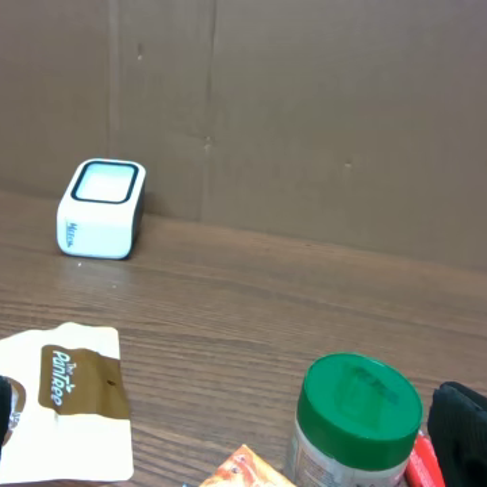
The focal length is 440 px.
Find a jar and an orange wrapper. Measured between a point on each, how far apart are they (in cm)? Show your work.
Jar: pixel (359, 401), depth ≈ 24.4 cm
Orange wrapper: pixel (250, 466), depth ≈ 26.2 cm
Offset in the image plane ≈ 7.5 cm
Depth offset = 26.2 - 24.4 = 1.8 cm
Distance = sqrt(offset in the image plane^2 + depth offset^2) = sqrt(7.5^2 + 1.8^2) = 7.7 cm
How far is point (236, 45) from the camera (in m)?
0.548
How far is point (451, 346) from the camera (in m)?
0.426
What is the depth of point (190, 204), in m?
0.650
